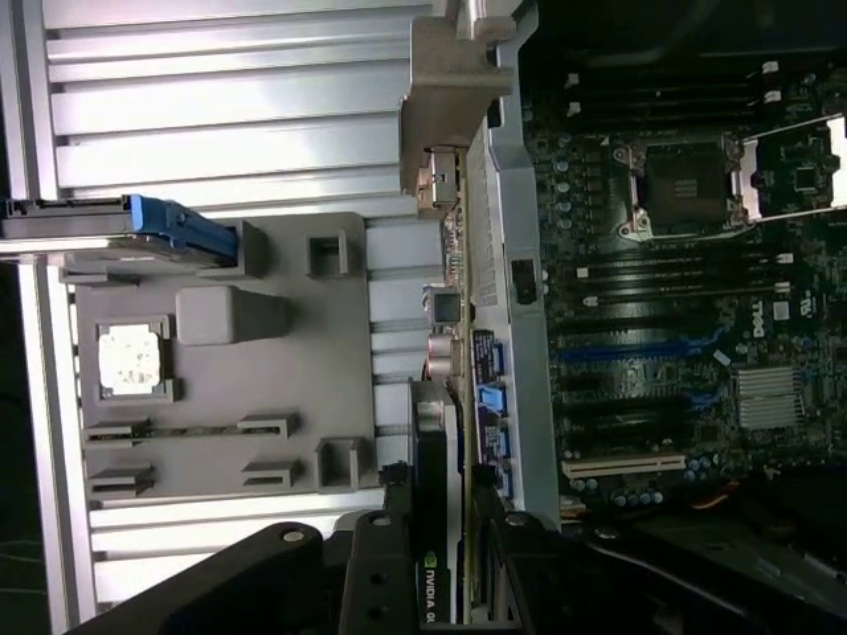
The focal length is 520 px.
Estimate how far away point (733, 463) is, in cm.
38.6
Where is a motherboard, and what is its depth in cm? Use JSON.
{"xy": [692, 185], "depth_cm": 37.9}
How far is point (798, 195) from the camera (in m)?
0.38
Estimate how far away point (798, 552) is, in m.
0.31
